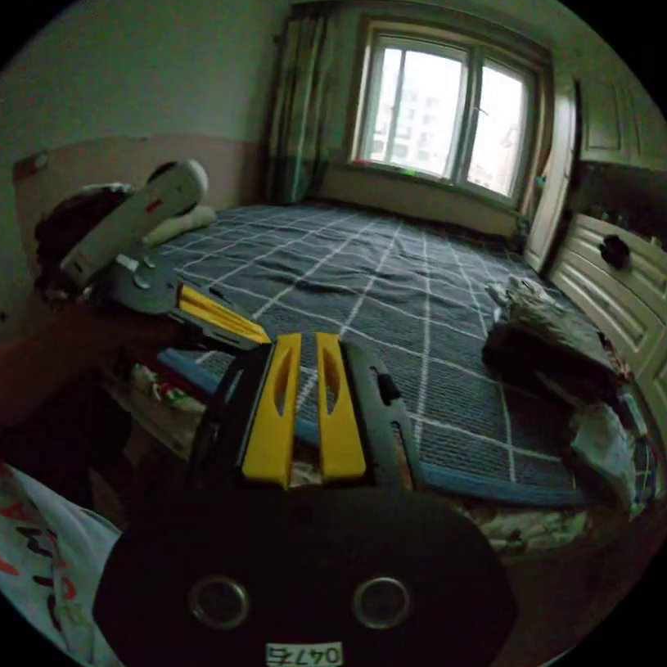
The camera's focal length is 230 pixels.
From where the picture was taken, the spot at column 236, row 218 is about 1.211 m away.
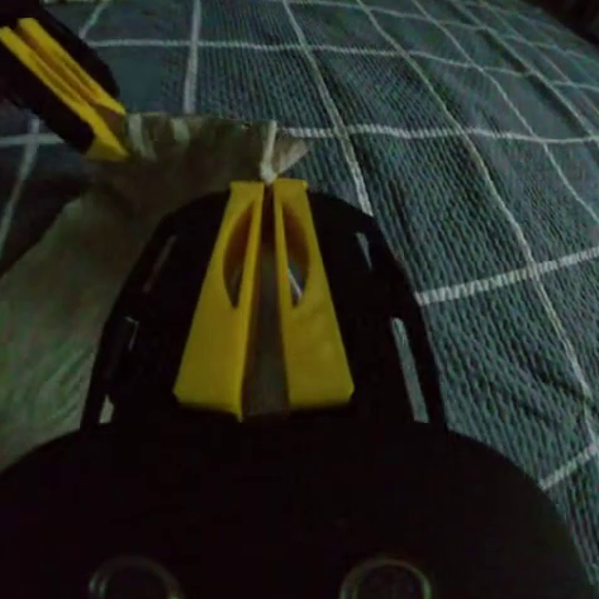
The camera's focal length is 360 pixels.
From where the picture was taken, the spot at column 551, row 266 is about 0.319 m away.
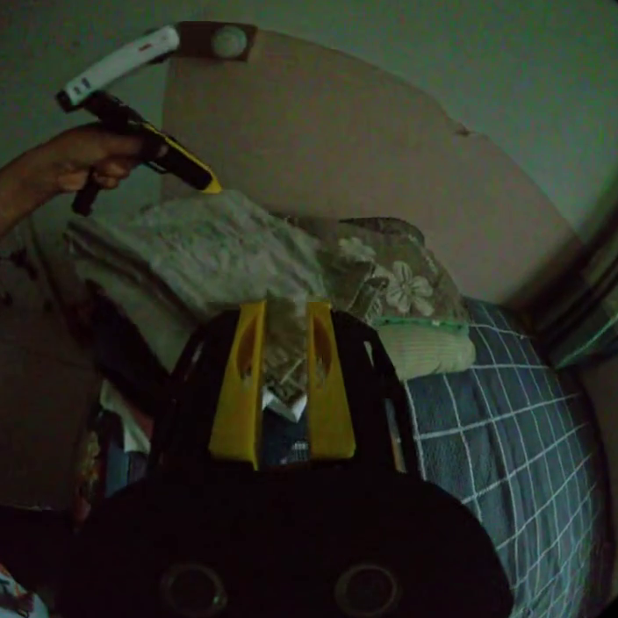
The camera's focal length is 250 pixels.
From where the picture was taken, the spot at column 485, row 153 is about 0.470 m away.
